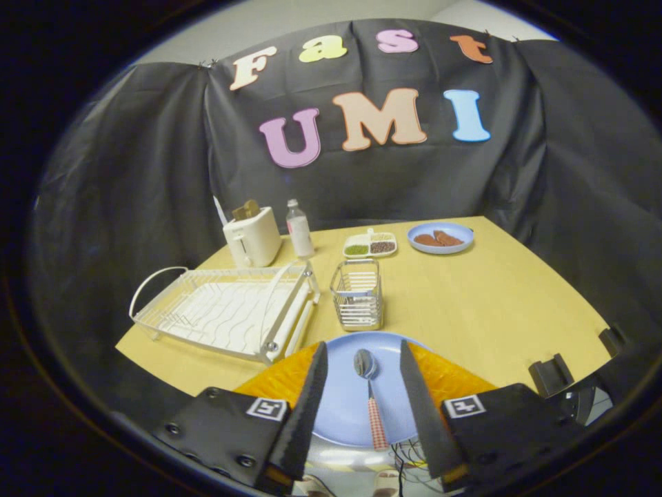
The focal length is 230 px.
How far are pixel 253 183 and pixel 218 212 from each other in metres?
0.312

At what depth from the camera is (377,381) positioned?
26.8 centimetres

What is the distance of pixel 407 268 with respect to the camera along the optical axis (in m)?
0.537

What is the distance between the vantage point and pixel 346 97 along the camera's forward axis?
78.0cm

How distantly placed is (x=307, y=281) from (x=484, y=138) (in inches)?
37.66

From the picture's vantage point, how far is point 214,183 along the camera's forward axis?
3.668 ft

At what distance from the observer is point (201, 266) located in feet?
2.904

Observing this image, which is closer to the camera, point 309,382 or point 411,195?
point 309,382

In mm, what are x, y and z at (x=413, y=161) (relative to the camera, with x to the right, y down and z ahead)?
(330, -422, 836)

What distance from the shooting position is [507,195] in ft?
2.465

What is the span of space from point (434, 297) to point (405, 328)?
0.105 metres

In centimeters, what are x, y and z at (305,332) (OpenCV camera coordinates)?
(-5.4, 18.6, 41.3)

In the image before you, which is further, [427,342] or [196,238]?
[196,238]

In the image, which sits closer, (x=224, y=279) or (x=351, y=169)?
(x=224, y=279)

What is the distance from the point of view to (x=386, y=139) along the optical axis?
2.716ft

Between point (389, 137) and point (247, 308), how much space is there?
0.881 m

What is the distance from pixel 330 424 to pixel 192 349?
0.390 m

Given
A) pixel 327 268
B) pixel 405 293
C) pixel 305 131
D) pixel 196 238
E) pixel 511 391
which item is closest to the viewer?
pixel 511 391

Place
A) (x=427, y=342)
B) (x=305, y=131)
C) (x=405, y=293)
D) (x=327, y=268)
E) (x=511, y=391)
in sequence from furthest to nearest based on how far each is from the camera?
(x=305, y=131)
(x=327, y=268)
(x=405, y=293)
(x=427, y=342)
(x=511, y=391)

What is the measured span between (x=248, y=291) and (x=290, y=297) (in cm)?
23.7

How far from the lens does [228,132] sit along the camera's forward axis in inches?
38.69

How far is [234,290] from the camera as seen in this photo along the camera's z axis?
587 millimetres

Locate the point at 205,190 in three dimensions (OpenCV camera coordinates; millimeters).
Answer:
(-726, -375, 1108)
